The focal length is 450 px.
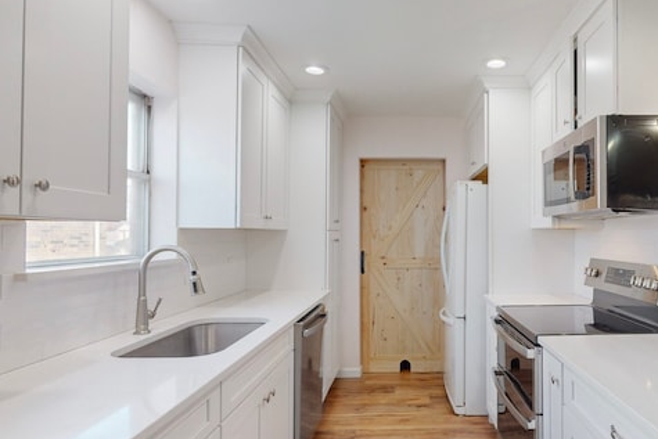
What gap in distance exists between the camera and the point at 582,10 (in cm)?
220

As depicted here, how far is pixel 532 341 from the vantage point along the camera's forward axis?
1.97 metres

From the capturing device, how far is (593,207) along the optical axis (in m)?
1.96

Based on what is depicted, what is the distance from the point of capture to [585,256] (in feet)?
9.78

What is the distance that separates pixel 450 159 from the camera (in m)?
4.20

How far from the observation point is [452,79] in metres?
3.21

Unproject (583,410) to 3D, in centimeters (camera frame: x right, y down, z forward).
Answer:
(81, 62, 150)

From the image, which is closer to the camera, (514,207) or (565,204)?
(565,204)

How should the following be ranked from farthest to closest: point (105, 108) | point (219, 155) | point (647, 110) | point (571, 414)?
point (219, 155), point (647, 110), point (571, 414), point (105, 108)

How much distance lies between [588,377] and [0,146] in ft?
5.36

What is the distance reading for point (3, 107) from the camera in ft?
2.81

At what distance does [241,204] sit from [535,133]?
1968mm

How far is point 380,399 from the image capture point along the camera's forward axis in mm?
3495

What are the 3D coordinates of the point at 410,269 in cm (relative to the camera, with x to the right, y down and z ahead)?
(75, 48, 430)

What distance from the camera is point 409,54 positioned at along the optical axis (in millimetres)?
2743

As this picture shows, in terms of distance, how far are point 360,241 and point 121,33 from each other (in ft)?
10.4

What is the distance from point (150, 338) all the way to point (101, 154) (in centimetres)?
84

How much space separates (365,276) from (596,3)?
2749mm

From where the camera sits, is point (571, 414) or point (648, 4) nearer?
point (571, 414)

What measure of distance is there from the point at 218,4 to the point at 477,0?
1179 mm

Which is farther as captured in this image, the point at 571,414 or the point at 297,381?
the point at 297,381

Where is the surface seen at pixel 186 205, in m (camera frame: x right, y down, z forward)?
(-0.76, -0.07, 2.33)

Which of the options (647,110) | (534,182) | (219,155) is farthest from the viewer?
(534,182)
